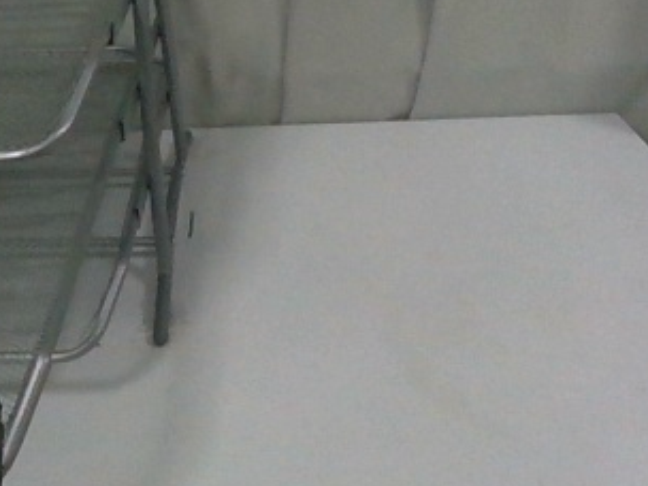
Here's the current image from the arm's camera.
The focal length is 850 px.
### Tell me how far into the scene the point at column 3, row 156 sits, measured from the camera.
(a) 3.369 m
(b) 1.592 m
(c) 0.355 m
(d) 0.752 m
(c) 0.355 m

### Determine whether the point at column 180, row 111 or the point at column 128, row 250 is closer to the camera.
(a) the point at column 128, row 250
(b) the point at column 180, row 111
(a) the point at column 128, row 250

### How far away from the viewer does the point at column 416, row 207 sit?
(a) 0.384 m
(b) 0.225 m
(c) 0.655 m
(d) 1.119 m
(c) 0.655 m

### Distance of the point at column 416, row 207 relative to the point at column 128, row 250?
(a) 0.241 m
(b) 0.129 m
(a) 0.241 m

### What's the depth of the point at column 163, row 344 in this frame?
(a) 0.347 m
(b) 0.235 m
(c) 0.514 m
(c) 0.514 m

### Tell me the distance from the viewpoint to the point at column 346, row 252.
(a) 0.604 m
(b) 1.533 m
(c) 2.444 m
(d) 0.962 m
(a) 0.604 m

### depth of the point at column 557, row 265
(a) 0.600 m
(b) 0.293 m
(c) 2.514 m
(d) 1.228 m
(a) 0.600 m

